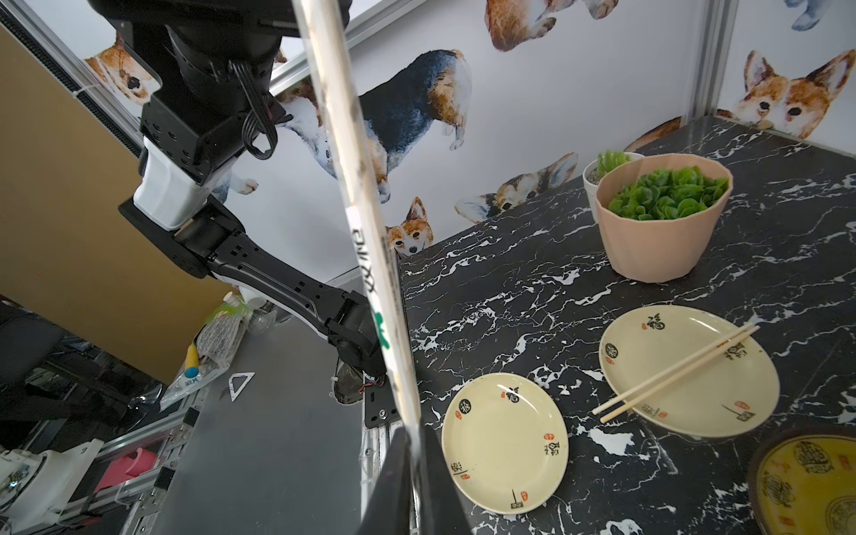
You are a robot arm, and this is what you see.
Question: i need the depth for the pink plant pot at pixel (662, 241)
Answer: Approximately 35.9 cm.

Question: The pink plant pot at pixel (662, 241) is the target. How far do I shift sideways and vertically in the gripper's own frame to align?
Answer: It's 29.4 cm right and 4.2 cm down.

